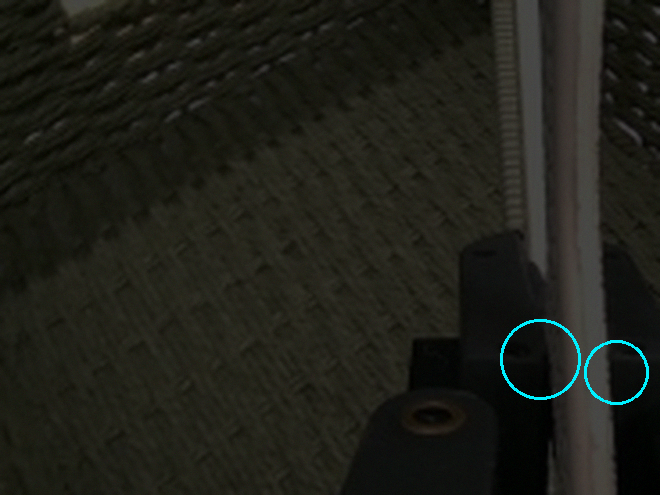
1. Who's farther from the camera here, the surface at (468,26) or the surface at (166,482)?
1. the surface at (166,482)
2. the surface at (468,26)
2
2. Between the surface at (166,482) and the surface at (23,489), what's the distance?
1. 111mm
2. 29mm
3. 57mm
3
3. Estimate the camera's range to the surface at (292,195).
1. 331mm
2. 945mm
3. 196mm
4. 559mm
1
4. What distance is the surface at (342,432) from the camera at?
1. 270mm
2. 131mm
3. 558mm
1
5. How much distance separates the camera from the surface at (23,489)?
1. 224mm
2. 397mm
1
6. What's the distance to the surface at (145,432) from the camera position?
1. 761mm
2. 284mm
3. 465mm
2
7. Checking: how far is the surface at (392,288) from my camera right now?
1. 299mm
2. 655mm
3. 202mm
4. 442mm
1
